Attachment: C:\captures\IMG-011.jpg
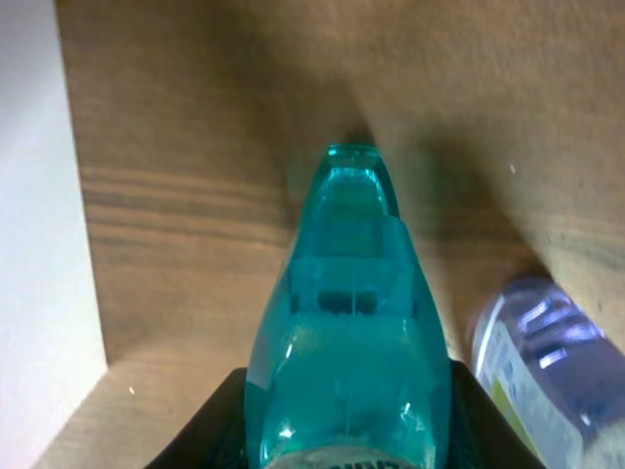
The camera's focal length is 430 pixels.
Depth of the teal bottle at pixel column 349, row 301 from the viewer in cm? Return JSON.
{"result_cm": 7.3}
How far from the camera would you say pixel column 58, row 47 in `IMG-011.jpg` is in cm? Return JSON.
{"result_cm": 17.8}
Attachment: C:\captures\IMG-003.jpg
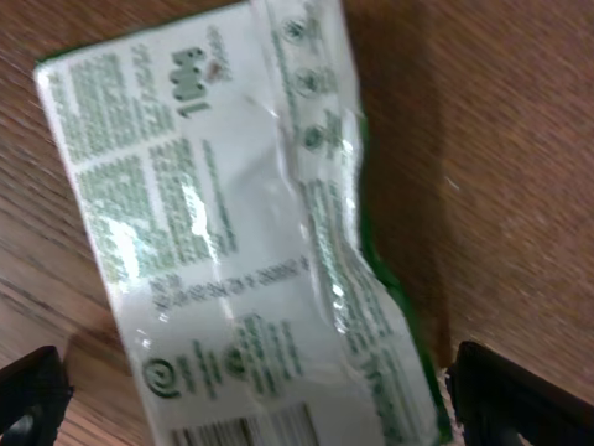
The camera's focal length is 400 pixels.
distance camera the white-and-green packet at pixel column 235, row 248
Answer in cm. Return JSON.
{"result_cm": 6.6}
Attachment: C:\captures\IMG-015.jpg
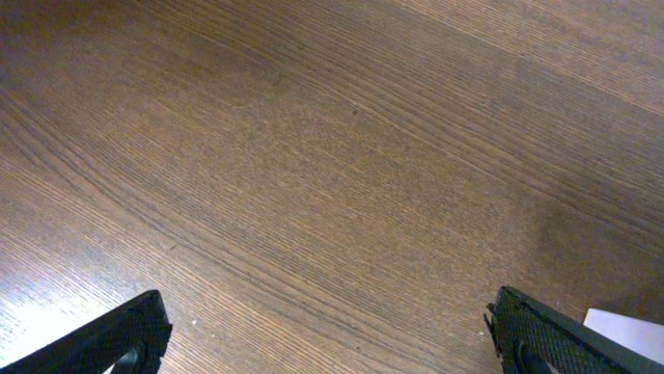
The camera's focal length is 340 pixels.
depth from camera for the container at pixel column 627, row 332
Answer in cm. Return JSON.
{"result_cm": 20.2}
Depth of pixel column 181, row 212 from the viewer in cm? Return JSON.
{"result_cm": 27.0}
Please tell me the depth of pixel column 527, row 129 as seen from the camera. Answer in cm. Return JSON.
{"result_cm": 26.8}
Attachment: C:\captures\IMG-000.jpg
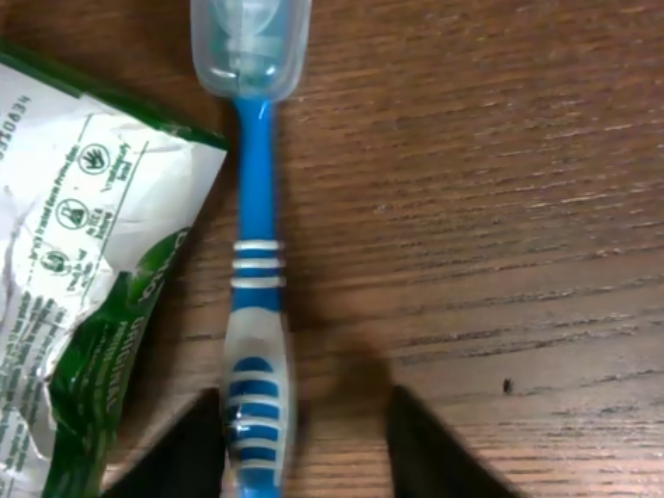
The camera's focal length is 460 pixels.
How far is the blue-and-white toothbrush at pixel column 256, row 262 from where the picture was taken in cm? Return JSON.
{"result_cm": 8.7}
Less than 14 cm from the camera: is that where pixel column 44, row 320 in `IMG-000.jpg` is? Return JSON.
{"result": true}
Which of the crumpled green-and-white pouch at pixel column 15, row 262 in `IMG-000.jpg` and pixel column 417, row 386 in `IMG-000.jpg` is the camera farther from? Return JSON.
{"result": "pixel column 417, row 386 in `IMG-000.jpg`"}
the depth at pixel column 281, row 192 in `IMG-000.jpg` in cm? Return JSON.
{"result_cm": 9.3}
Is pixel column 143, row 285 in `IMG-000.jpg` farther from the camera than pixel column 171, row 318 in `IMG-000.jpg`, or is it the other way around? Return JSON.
{"result": "pixel column 171, row 318 in `IMG-000.jpg`"}
